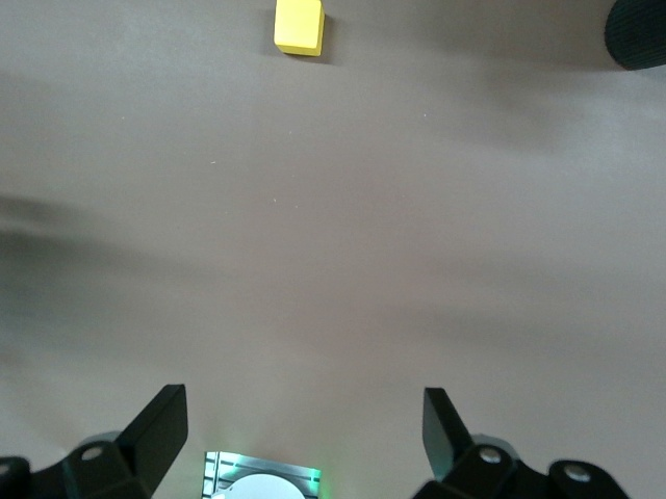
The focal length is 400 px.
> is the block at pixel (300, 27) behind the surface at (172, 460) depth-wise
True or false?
True
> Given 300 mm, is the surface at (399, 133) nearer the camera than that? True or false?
False
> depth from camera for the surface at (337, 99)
Approximately 515 mm.
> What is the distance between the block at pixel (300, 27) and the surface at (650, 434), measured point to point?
Somewhere around 775 mm.
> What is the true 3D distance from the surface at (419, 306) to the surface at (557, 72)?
I'd say 350 mm.
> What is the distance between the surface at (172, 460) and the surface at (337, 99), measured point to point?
About 467 mm apart.
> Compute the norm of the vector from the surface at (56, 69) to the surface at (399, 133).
Around 456 mm.
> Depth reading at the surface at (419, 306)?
About 585 mm.
